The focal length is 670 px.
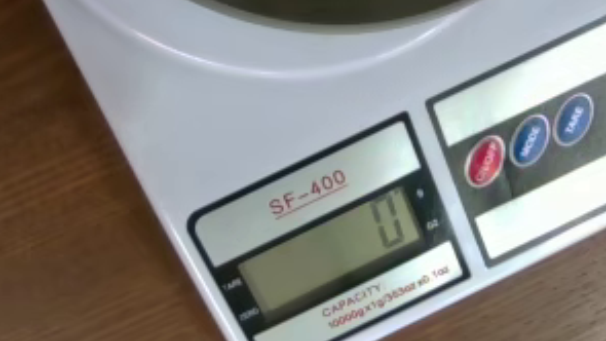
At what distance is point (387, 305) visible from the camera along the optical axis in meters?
0.198

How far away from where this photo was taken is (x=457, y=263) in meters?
0.199

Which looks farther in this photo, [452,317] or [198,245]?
[452,317]

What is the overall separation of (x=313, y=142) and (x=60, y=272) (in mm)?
88

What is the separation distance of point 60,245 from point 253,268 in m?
0.061

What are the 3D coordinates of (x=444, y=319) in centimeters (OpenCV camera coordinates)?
(4.7, 5.0, 21.8)

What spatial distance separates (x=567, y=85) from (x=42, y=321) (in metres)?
0.172

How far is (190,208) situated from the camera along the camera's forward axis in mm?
183

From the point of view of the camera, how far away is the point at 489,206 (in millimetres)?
196

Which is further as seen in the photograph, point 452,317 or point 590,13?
point 452,317

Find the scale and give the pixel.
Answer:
(348, 222)

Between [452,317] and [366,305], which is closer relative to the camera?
[366,305]

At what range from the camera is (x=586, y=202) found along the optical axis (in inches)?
7.87

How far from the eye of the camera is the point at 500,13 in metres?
0.183

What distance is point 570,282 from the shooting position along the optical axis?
0.221 m

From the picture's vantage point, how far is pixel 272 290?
0.631 ft

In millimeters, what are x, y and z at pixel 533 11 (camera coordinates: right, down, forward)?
(64, -44, 184)

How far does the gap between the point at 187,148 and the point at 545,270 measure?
0.125 meters
